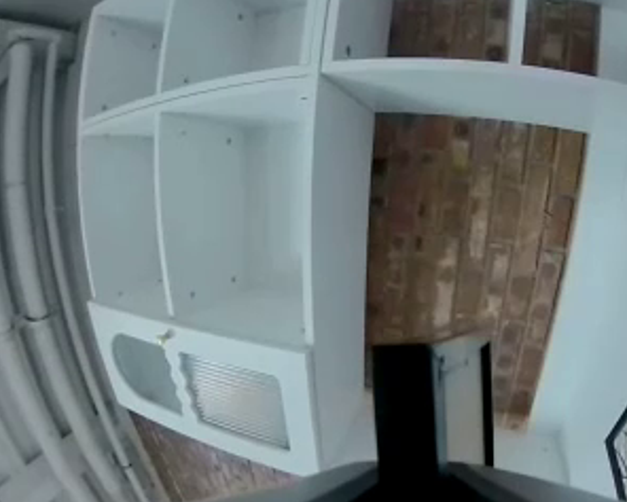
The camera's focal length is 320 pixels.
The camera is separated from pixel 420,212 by 684 mm.
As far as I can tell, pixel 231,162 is 765 mm from the camera.
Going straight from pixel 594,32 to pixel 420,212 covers 547 mm.
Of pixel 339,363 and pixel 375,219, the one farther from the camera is pixel 375,219.
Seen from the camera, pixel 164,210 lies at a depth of 623 mm.
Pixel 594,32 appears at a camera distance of 445 mm.
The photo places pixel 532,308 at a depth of 584 mm.
